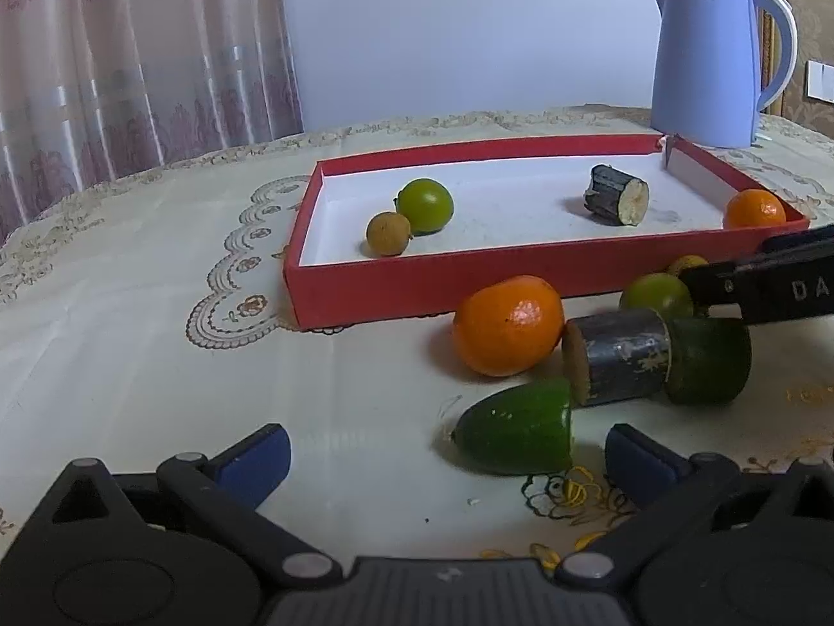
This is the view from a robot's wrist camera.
Q1. Putting the small brown fruit at column 389, row 233 into the spot the blue kettle currently occupies means moving it which way in the image, right or left?
A1. right

Q2. Someone meant to say 'the right one' of the mandarin at column 510, row 323 and the blue kettle, as the camera sees them, but said 'the left one' by mistake. Which did they intend, the blue kettle or the mandarin at column 510, row 323?
A2. the blue kettle

